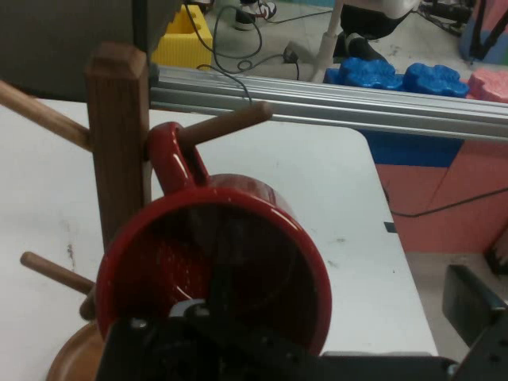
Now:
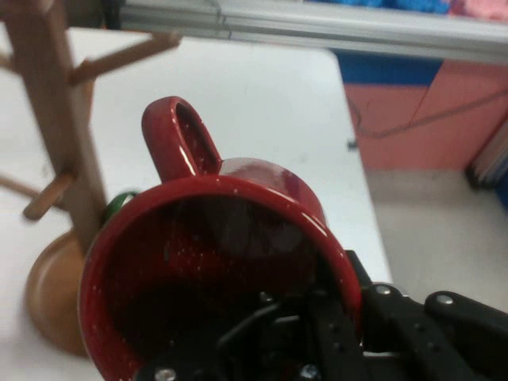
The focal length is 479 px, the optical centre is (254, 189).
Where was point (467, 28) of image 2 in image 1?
[488, 112]
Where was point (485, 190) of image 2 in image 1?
[507, 274]
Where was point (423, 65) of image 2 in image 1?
[443, 147]
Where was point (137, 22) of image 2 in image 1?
[164, 100]
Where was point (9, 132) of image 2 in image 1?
[34, 207]
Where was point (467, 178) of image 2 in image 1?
[487, 263]
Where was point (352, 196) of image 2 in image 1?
[397, 282]
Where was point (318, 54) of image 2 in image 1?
[348, 133]
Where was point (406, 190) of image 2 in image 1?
[426, 273]
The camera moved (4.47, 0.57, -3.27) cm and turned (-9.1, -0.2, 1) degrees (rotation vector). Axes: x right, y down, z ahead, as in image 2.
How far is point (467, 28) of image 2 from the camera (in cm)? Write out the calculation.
Same point in image 1: (488, 112)
Lens distortion: small
With the camera's turn undone = (488, 112) rotated by (9.1, 0.2, -1) degrees = (497, 27)
Shift in x = 497 - 467 = 30 px
Pixels from centre = 497 - 254 = 243 px
Depth = (focal length * move right - pixels from centre * move ahead) / shift = (479 * 4.47 - 243 * (-3.27)) / 30 = (2141.13 - (-794.61)) / 30 = 2935.74 / 30 = 97.9 cm
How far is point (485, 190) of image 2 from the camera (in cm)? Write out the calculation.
Same point in image 1: (507, 274)
Lens distortion: small
With the camera's turn undone = (507, 274) rotated by (9.1, 0.2, -1) degrees = (506, 193)
Shift in x = 506 - 485 = 21 px
Pixels from centre = 506 - 254 = 252 px
Depth = (focal length * move right - pixels from centre * move ahead) / shift = (479 * 4.47 - 252 * (-3.27)) / 21 = (2141.13 - (-824.04)) / 21 = 2965.17 / 21 = 141.2 cm
